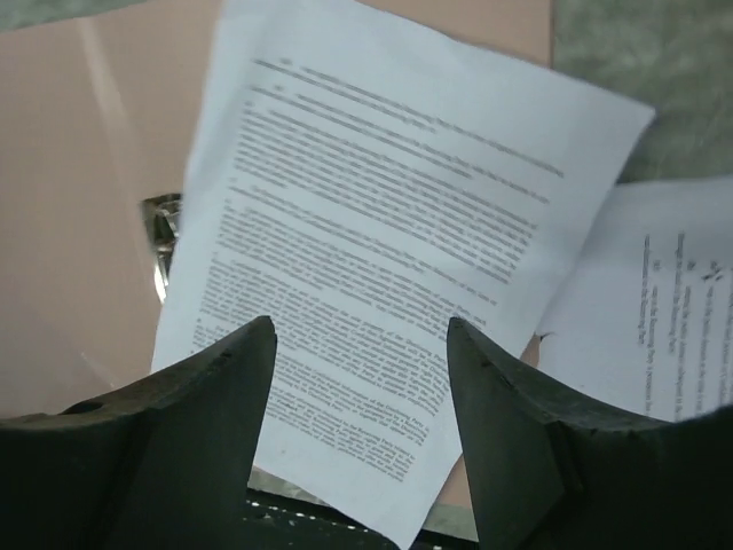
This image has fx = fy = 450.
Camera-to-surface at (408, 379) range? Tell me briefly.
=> Looks like 26.8 centimetres.
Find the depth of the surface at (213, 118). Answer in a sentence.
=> Its depth is about 25.3 centimetres.
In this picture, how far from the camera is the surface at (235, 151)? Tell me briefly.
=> Approximately 25.5 centimetres.
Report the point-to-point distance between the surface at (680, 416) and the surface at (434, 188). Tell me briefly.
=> Approximately 16.8 centimetres.
